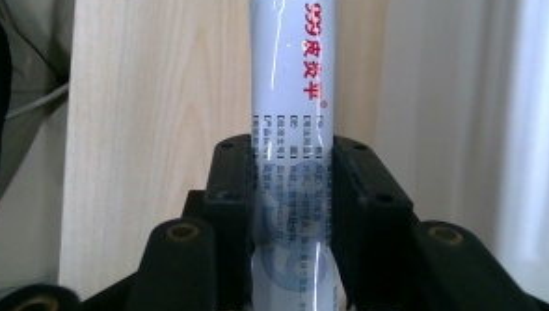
What distance separates the point at (326, 248) from the camera, in m? 0.099 m
For this image, determine the depth of the point at (121, 215). I need it in m. 0.226 m
How far back from the lens is the tube at (289, 101), in m? 0.098 m
What distance is the point at (192, 222) from the camera at, in m? 0.074 m
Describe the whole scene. A pale, glossy package with Chinese text runs down the middle of the view between two black gripper fingers. Behind it is a light wood-grain surface, with a whitish area on the right. On the left edge there is some grey-green material and a pale cable.
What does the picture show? A black gripper is positioned around a pale tube-like package with red and dark printed characters, over a light wooden surface.
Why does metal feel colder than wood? Metal conducts heat away from your skin faster than wood does.
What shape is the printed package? It is long and narrow, with roughly straight sides.
